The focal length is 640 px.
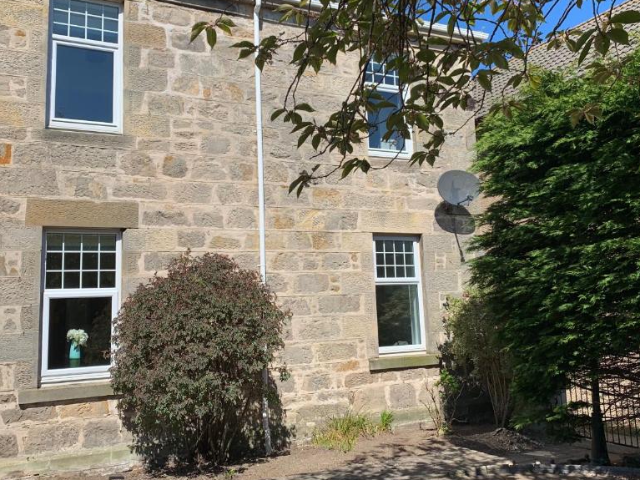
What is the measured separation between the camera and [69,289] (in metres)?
7.92

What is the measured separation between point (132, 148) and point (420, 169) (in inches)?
181

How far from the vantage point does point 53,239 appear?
795cm

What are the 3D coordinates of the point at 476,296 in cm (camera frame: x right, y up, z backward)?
(242, -88, -998)

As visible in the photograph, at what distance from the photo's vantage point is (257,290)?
8118 mm

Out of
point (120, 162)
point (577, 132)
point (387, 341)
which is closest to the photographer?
point (577, 132)

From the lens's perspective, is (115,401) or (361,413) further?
(361,413)

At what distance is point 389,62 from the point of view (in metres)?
4.30

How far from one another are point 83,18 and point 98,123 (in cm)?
146

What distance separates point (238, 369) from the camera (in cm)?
784

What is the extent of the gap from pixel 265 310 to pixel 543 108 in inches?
163

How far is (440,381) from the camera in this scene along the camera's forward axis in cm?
1008

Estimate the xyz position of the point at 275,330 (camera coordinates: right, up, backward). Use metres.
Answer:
(-0.54, -1.10, -7.97)

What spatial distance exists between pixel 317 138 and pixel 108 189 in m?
4.75

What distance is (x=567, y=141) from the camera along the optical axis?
709 cm

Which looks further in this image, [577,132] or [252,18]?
[252,18]

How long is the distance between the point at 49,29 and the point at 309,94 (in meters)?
3.70

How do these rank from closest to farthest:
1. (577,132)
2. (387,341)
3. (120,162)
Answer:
(577,132), (120,162), (387,341)

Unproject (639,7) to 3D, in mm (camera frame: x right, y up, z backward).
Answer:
(6782, 4920, -13279)

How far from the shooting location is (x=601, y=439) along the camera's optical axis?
729cm

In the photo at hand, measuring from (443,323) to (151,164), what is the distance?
16.8ft

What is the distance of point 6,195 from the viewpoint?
299 inches
